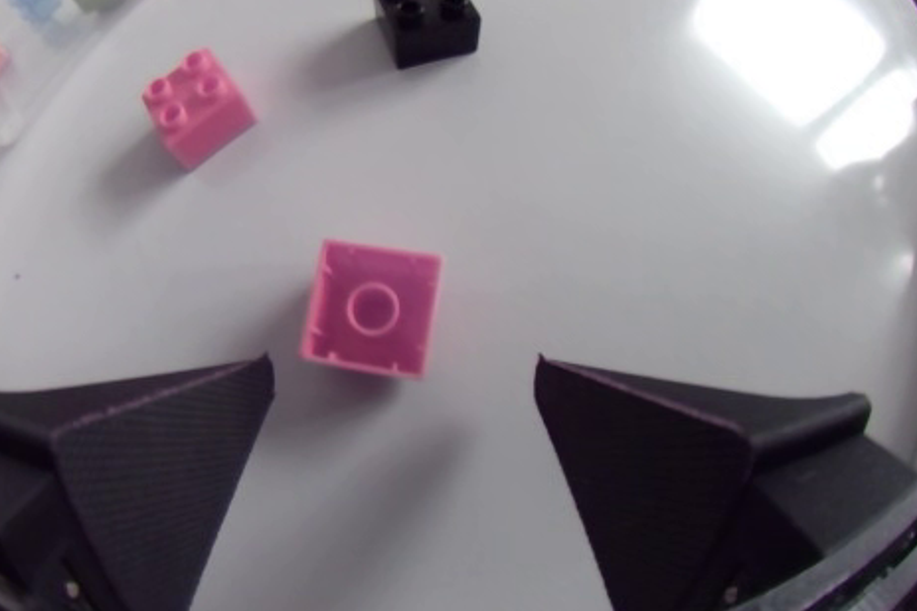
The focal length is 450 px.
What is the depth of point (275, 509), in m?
0.12
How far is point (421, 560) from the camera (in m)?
0.11
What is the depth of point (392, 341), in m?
0.11
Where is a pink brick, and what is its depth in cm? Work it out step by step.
Location: (374, 293)
Endpoints: (360, 371), (382, 248)
Size in the image = √((382 - 360)² + (371 - 248)²) = 125 px
Physical size ≈ 3.2 cm
Distance from the camera = focal length · physical size / size in the image = 450 · 3.2 / 125 = 11.5 cm
